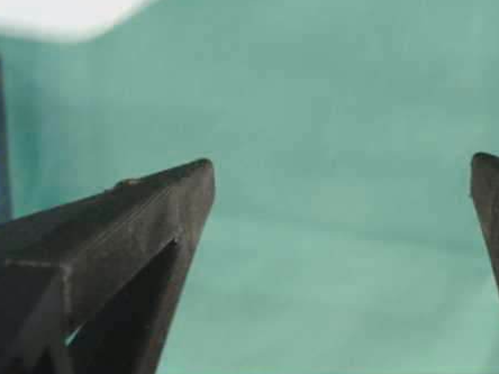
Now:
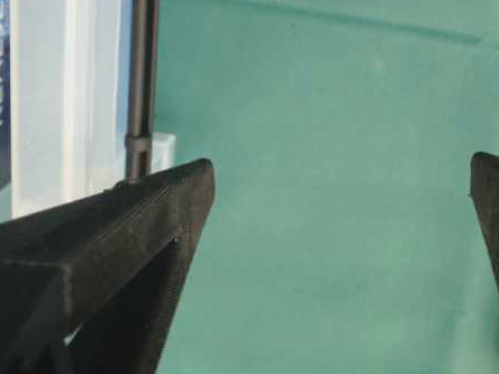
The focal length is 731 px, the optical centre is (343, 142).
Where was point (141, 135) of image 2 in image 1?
out of view
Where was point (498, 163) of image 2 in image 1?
on the gripper
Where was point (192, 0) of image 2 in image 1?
out of view
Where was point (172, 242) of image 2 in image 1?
on the gripper
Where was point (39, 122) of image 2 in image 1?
out of view
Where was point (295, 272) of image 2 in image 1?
[366, 62]
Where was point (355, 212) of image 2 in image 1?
out of view
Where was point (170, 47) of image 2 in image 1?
out of view
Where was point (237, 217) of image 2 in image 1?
out of view
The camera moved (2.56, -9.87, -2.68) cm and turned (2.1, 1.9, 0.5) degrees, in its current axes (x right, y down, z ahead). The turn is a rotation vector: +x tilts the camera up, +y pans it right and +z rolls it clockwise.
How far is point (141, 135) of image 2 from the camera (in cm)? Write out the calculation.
In image 1: out of view, so can't triangulate
Depth ≈ 27.1 cm
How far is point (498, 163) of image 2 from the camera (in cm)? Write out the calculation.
In image 1: it moves with the camera, so can't triangulate
Depth ≈ 14.3 cm
